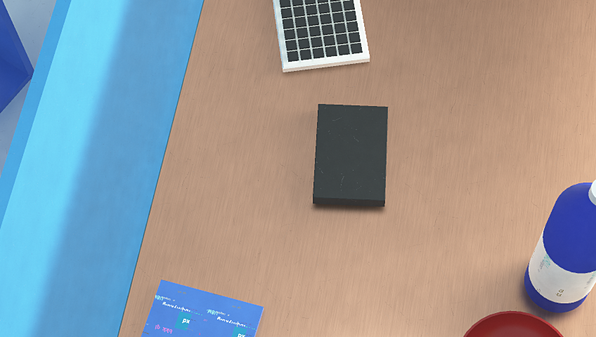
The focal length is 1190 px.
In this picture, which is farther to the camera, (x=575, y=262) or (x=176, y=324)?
(x=176, y=324)

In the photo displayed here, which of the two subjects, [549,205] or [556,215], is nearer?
[556,215]

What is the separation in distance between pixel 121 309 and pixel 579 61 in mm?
966

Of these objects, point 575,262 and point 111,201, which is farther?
point 111,201

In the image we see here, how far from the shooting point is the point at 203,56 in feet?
5.842

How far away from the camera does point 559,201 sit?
1.408 metres

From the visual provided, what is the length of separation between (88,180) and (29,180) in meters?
0.286

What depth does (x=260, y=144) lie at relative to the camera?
1717 millimetres

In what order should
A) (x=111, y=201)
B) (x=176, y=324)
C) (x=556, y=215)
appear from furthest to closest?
1. (x=111, y=201)
2. (x=176, y=324)
3. (x=556, y=215)

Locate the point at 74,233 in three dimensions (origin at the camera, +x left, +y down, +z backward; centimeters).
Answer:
(34.1, 9.9, -181.5)

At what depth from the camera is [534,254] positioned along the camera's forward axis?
154.0 cm

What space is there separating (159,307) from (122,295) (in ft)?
1.998

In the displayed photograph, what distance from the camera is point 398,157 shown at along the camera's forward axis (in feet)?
5.586

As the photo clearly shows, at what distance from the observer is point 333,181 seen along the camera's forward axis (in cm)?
166.4

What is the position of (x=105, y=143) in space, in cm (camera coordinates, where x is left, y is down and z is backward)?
(31.0, -4.0, -190.8)

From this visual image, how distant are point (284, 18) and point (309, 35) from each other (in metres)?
0.048

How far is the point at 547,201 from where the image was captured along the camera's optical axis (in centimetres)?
166.8

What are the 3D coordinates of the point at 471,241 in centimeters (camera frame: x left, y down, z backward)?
(-24.1, 10.1, -164.6)

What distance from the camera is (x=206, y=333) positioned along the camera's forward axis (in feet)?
5.213

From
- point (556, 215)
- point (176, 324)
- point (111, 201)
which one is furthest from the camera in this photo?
point (111, 201)

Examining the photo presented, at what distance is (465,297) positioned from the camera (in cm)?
161.2

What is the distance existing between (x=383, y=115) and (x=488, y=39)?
0.215m

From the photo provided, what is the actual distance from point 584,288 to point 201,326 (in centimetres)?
50.5
